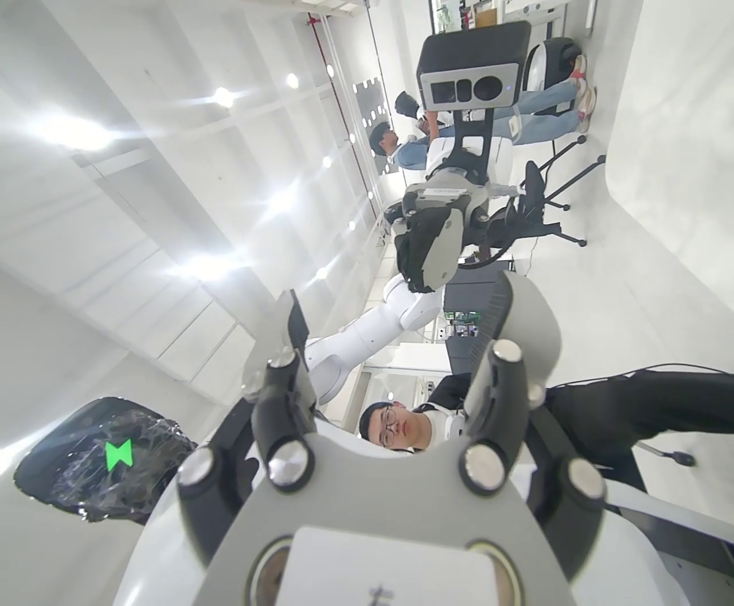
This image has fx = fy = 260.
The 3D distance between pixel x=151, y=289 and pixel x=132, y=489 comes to 11.2 feet.
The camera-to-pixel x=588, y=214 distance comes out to 6.5 feet.
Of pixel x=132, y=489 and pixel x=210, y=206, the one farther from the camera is pixel x=210, y=206.
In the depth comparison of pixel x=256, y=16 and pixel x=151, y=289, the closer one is pixel x=151, y=289.
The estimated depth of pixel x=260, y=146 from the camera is 13.2 feet.
